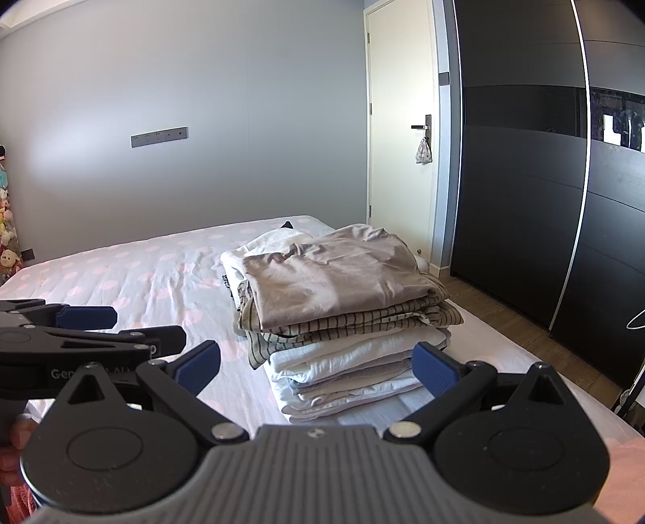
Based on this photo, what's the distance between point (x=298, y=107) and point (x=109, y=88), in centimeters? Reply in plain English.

The straight-line distance between point (x=298, y=107) and point (x=109, y=88) is 155 centimetres.

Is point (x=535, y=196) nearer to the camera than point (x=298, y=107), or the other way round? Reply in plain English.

In this photo, of point (x=298, y=107) and point (x=535, y=196), the one closer to the camera is point (x=535, y=196).

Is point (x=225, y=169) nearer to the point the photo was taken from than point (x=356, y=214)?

Yes.

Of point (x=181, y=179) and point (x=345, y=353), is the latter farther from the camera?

No.

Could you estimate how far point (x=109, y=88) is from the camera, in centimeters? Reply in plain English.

The scene depth at point (x=109, y=88) is 154 centimetres.

